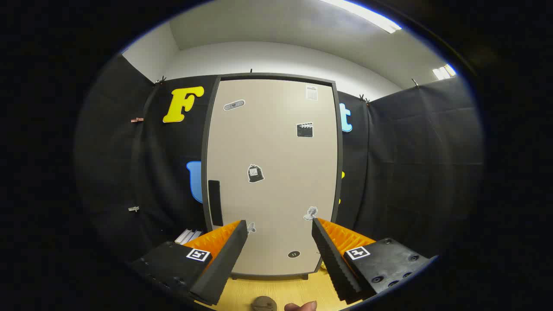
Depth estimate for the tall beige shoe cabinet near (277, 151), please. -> Its depth is about 35.2 centimetres.
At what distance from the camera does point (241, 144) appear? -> It's 34.5 centimetres away.
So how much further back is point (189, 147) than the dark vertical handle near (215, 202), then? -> It's 41.7 centimetres deeper.
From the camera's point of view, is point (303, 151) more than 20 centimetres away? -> Yep.
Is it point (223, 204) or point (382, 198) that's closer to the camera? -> It's point (223, 204).
